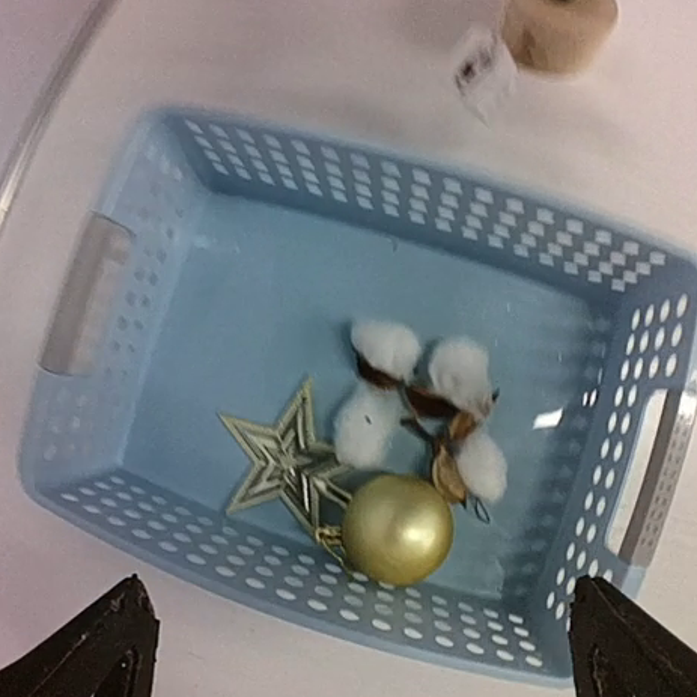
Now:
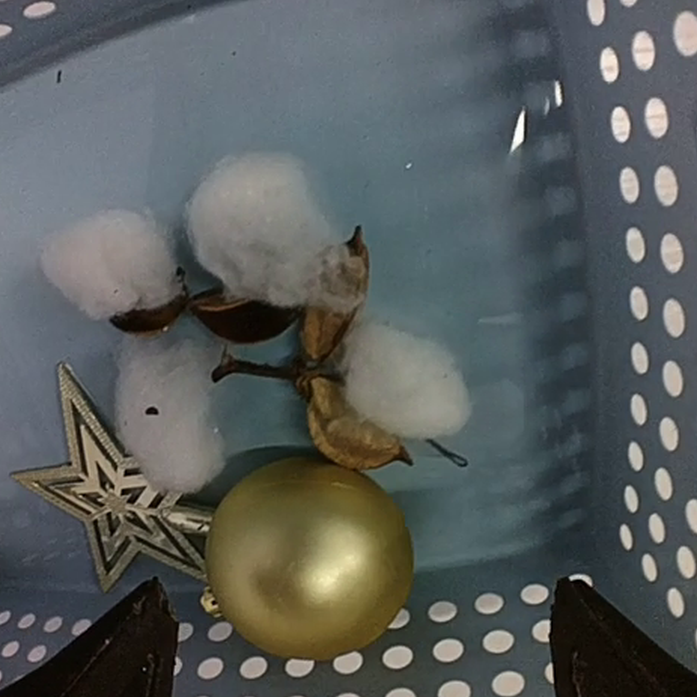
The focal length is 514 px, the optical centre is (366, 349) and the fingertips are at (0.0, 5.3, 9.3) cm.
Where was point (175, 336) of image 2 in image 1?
[388, 394]
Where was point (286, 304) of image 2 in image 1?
[458, 406]
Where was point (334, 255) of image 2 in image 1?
[486, 394]
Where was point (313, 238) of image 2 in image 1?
[480, 384]
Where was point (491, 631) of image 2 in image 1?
[467, 625]
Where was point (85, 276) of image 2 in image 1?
[383, 346]
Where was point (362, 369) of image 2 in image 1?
[471, 450]
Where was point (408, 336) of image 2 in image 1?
[495, 445]
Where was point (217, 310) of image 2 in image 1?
[423, 393]
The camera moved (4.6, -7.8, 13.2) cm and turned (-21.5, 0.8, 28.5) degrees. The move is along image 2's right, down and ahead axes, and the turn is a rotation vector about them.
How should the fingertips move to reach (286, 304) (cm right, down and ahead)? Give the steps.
Same point in image 1: (458, 406)
Lens distortion: small
Without the rotation = (458, 406) rotated by (21.5, -0.8, -28.5) degrees = (423, 165)
Disparity in y = 165 - 304 = -139 px
Pixels from centre = 165 - 349 = -184 px
Depth = (focal length * move down - pixels from centre * move ahead) / disparity = (514 * (-7.8) - (-184) * 13.2) / (-139) = (-4009.2 - (-2428.8)) / (-139) = -1580.4 / (-139) = 11.4 cm
Right of the camera = (x - centre x) * depth / focal length = (286 - 366) * 11.4 / 514 = -1.8 cm
Down from the camera = (y - centre y) * depth / focal length = (304 - 349) * 11.4 / 514 = -1.0 cm
From the fingertips = (right, down, depth) - fingertips = (-1.8, -1.0, 11.4) - (0.0, 5.3, 9.3) = (-1.8, -6.3, 2.1) cm
If I closed now, would that point be between the fingertips? no
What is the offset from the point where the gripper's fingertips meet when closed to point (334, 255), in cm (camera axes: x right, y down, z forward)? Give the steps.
Same point in image 1: (486, 394)
Lens distortion: small
Without the rotation = (486, 394) rotated by (21.5, -0.8, -28.5) degrees = (444, 139)
Disparity in y = 139 - 255 = -116 px
Pixels from centre = 139 - 349 = -210 px
Depth = (focal length * move down - pixels from centre * move ahead) / disparity = (514 * (-7.8) - (-210) * 13.2) / (-116) = (-4009.2 - (-2772)) / (-116) = -1237.2 / (-116) = 10.7 cm
Right of the camera = (x - centre x) * depth / focal length = (334 - 366) * 10.7 / 514 = -0.7 cm
Down from the camera = (y - centre y) * depth / focal length = (255 - 349) * 10.7 / 514 = -2.0 cm
From the fingertips = (right, down, depth) - fingertips = (-0.7, -2.0, 10.7) - (0.0, 5.3, 9.3) = (-0.7, -7.3, 1.4) cm
If I closed now, would that point be between the fingertips? no
